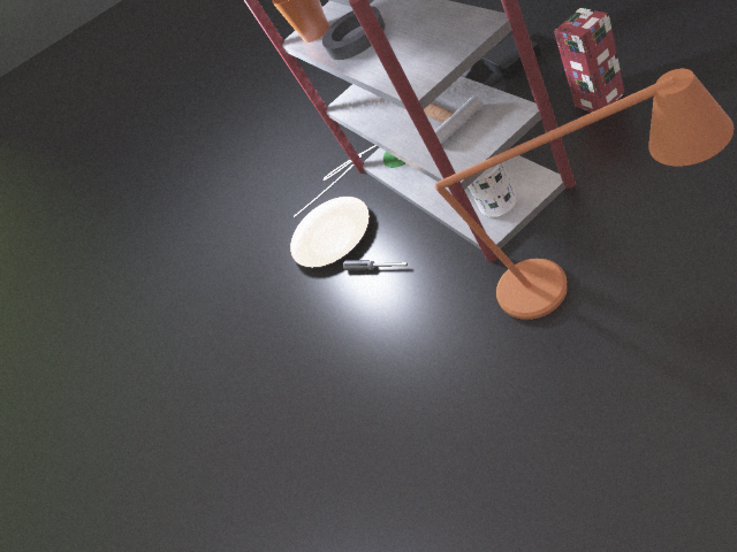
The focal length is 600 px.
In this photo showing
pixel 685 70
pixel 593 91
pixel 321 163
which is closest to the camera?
pixel 685 70

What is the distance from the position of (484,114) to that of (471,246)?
0.25 meters

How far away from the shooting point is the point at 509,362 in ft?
3.23

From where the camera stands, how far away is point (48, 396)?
153.1 centimetres

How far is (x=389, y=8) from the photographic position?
1090 mm

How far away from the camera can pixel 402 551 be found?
883mm

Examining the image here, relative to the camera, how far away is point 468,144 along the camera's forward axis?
1047mm

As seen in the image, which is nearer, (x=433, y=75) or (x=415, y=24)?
(x=433, y=75)

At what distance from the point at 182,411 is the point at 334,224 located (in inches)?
20.74

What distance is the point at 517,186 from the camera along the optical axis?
118.1 cm

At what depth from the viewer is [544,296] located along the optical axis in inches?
39.60

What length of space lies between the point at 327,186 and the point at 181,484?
760 millimetres

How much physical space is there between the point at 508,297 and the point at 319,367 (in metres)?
0.39

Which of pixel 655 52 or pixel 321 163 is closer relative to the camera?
pixel 655 52

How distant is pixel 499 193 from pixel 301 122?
2.730 feet

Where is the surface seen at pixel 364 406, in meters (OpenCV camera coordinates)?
(-0.007, 0.231, 1.065)

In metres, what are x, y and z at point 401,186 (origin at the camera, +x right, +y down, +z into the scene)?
(0.073, -0.199, 1.345)

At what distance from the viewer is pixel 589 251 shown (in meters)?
1.04

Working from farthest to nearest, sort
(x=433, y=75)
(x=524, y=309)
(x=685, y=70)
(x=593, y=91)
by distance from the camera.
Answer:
(x=593, y=91), (x=524, y=309), (x=433, y=75), (x=685, y=70)

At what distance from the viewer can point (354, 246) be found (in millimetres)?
1293

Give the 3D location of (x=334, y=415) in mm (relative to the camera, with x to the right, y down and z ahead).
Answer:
(-61, 251, 1083)

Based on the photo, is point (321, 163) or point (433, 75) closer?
point (433, 75)

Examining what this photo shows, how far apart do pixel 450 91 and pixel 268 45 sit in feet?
4.10
